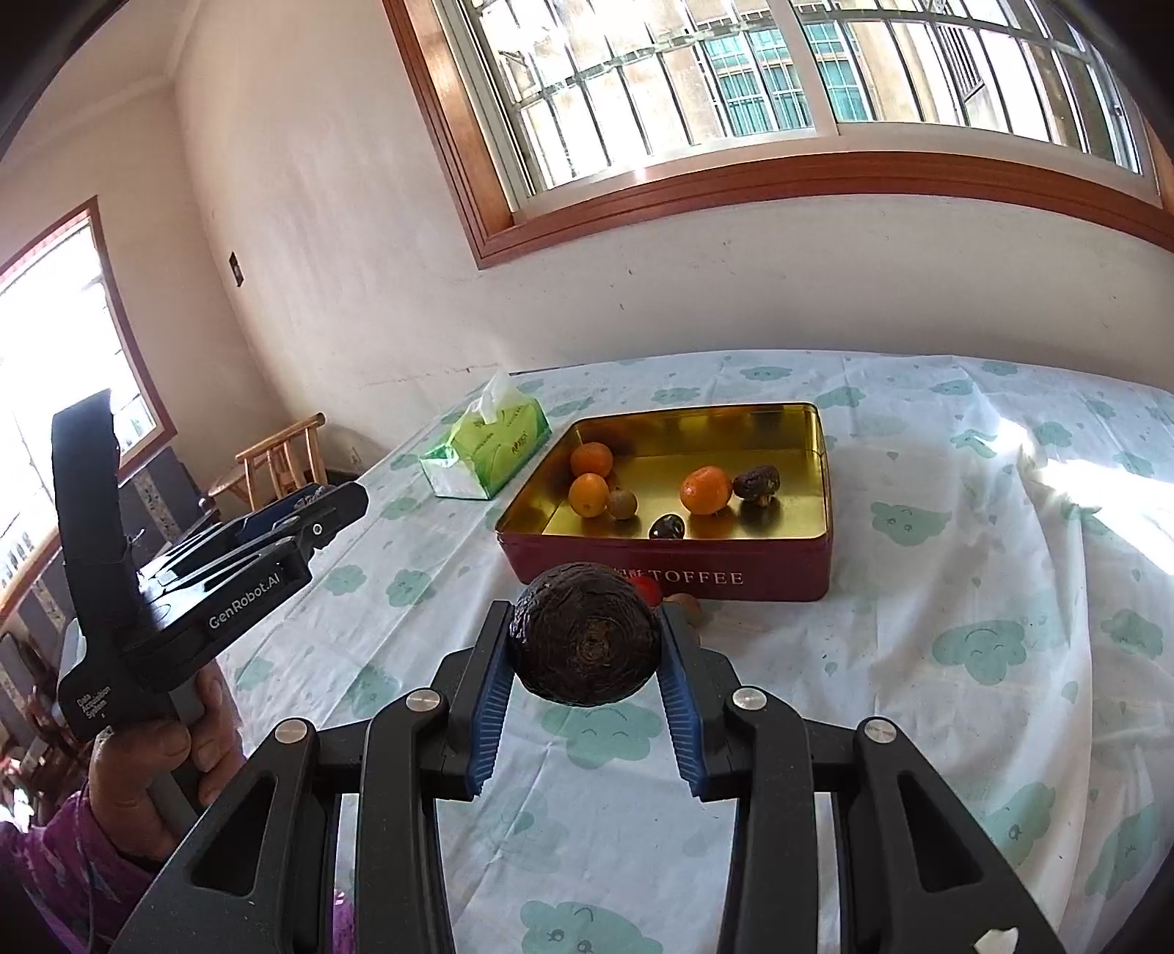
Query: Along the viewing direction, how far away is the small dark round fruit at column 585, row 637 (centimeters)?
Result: 10.4 cm
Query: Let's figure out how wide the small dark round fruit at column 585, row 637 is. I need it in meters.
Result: 0.037 m
